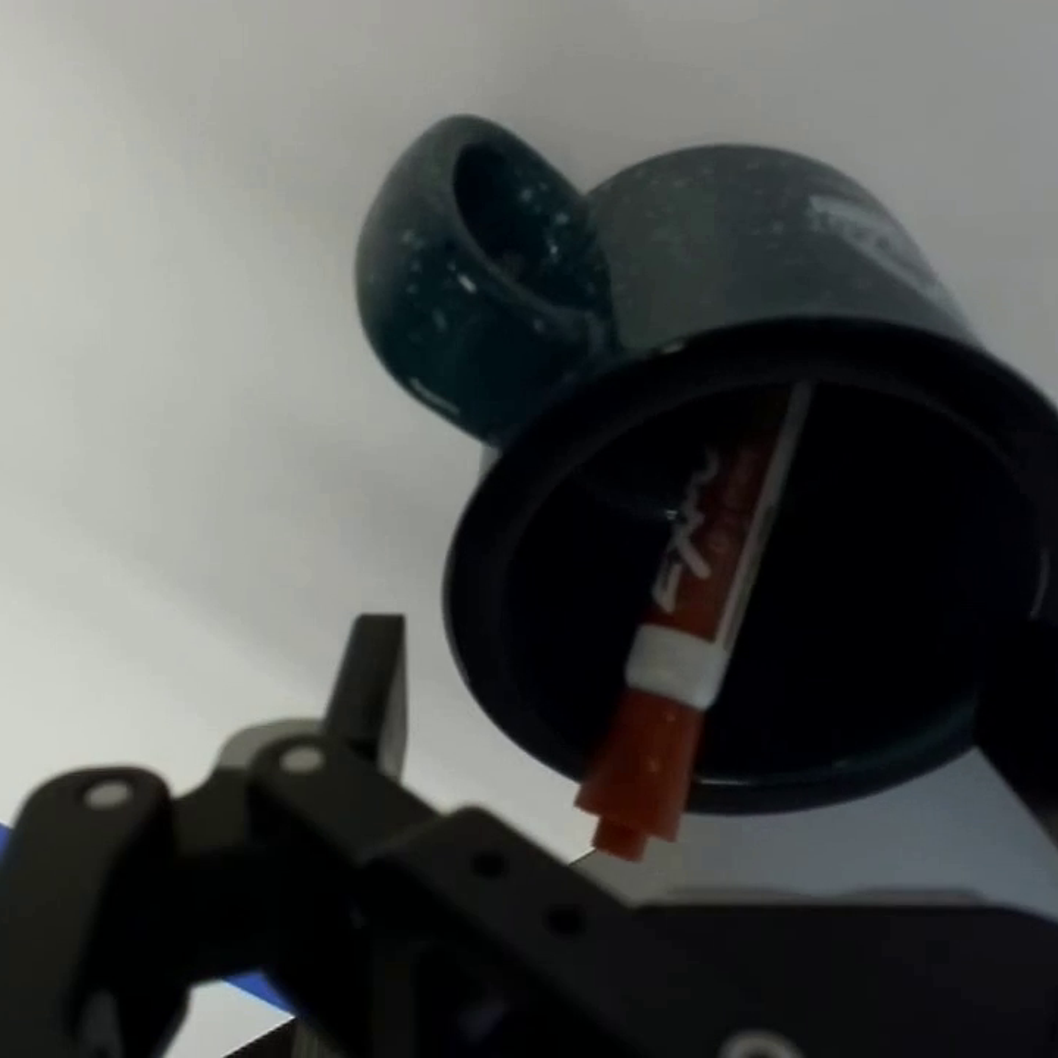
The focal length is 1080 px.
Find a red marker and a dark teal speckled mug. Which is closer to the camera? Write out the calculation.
Red marker: at (698, 603), depth ≈ 19.6 cm
Dark teal speckled mug: at (758, 252), depth ≈ 17.4 cm
Depths: 17.4 < 19.6
Answer: dark teal speckled mug
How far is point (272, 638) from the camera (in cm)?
31.6
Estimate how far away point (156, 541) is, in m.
0.295
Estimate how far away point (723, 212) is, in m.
0.191
